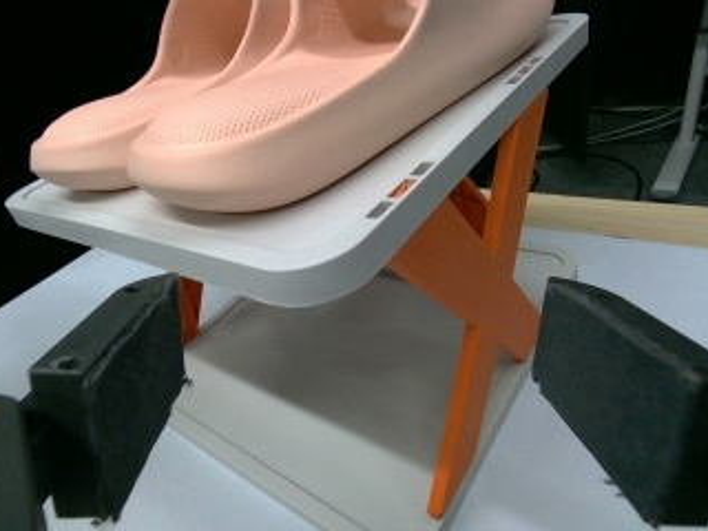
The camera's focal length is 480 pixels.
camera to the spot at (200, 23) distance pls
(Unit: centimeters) 30.0 cm
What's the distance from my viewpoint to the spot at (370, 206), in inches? 5.7 in
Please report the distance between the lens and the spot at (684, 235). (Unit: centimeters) 41.0 cm
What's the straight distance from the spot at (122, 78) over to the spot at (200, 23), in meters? 1.026 m
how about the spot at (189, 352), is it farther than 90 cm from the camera No
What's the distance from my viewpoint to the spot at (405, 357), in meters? 0.321 m
